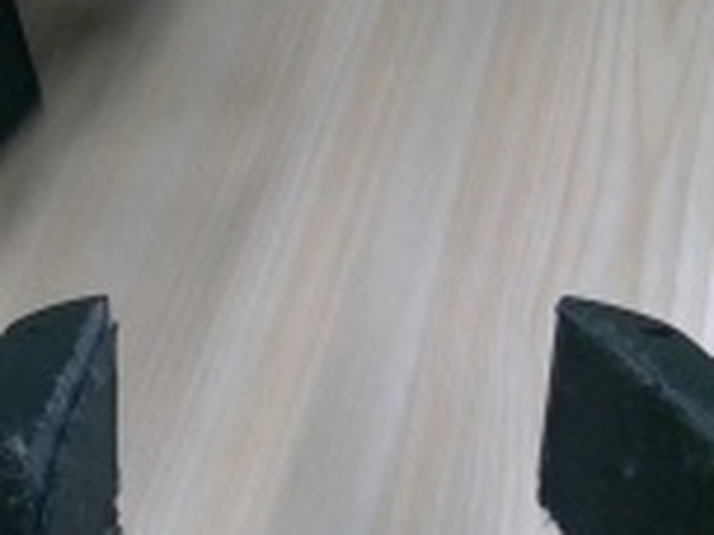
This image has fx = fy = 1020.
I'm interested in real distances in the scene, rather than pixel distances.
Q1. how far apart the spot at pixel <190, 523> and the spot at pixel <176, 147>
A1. Approx. 8.7 centimeters

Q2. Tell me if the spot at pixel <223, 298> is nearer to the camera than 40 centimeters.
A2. Yes

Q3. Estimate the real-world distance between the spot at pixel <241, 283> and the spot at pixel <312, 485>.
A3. Approx. 4.5 centimeters

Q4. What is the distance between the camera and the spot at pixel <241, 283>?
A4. Approx. 20.6 centimeters

